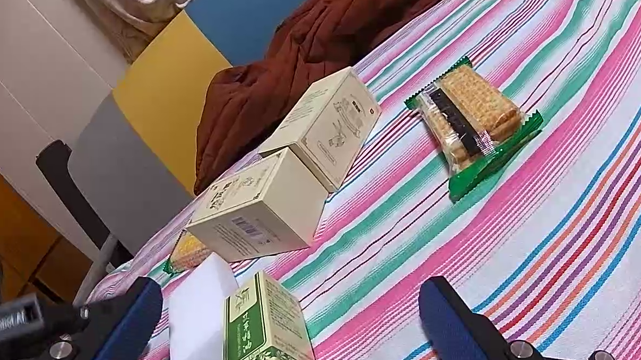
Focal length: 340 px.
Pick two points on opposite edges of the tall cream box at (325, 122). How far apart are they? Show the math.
Real span: about 6.2 cm
Opposite edges: (295, 105), (362, 142)
Span in pixels = sqrt((362 - 295)^2 + (142 - 105)^2) = 77 px
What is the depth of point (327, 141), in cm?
23.7
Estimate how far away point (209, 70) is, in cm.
91.7
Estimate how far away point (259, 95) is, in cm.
40.8
